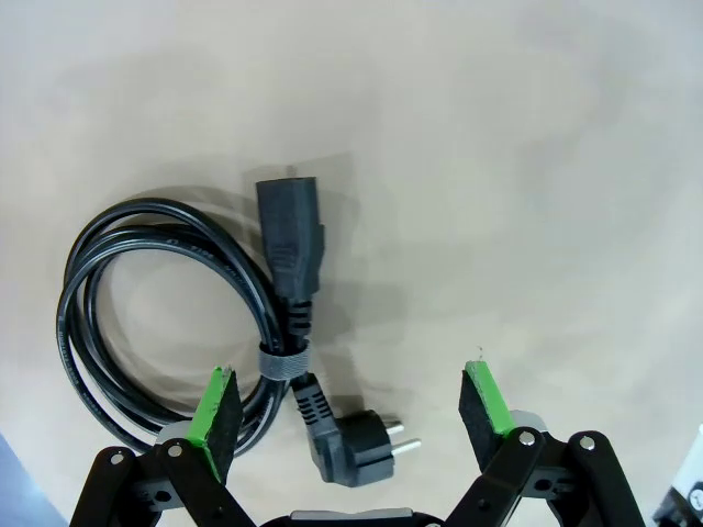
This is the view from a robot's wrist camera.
The scene depth at the table at (527, 164) is 16 centimeters.
The scene depth at the spot at (87, 503) is 7 centimeters.
The scene depth at the spot at (561, 43) is 14 centimeters.
The scene depth at the spot at (484, 219) is 17 centimeters.
The scene depth at the spot at (394, 124) is 15 centimeters.
